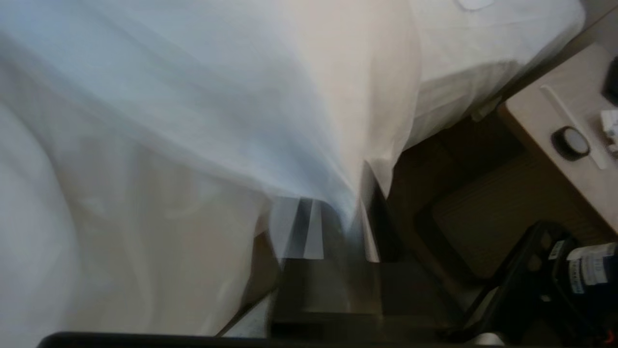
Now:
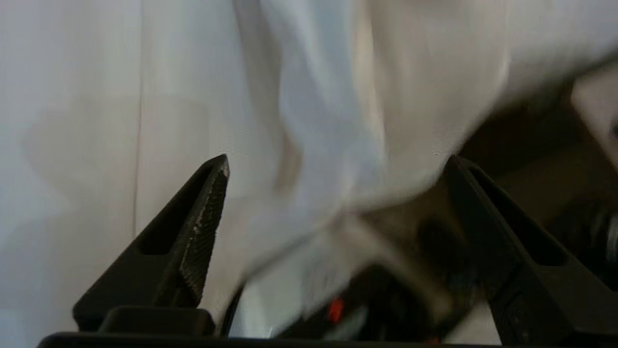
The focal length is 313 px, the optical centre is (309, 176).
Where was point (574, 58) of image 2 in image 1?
[504, 63]
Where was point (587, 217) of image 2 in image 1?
[548, 238]
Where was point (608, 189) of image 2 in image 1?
[565, 199]
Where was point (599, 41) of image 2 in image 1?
[525, 42]
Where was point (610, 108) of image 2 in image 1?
[550, 110]
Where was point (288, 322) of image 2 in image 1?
out of view
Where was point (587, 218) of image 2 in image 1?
[548, 239]
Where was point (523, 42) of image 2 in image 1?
[443, 55]
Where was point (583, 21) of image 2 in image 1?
[505, 24]
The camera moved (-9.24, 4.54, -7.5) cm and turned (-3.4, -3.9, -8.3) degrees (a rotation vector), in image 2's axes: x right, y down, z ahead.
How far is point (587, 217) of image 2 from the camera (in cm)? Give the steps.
In image 1: (548, 238)
Lens distortion: small
Without the rotation = (548, 238) rotated by (3.4, 3.9, 8.3) degrees = (569, 259)
Parallax in y = 259 - 217 = 42 px
Pixels from centre = 259 - 176 = 83 px
Depth = (focal length × move down - pixels from centre × move ahead) / parallax = (313 × 4.54 - 83 × (-7.5)) / 42 = (1421.02 - (-622.5)) / 42 = 2043.52 / 42 = 48.7 cm
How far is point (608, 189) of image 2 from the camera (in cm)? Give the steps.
In image 1: (565, 199)
Lens distortion: small
Without the rotation = (565, 199) rotated by (3.4, 3.9, 8.3) degrees = (596, 222)
Parallax in y = 222 - 189 = 33 px
Pixels from centre = 222 - 176 = 46 px
Depth = (focal length × move down - pixels from centre × move ahead) / parallax = (313 × 4.54 - 46 × (-7.5)) / 33 = (1421.02 - (-345)) / 33 = 1766.02 / 33 = 53.5 cm
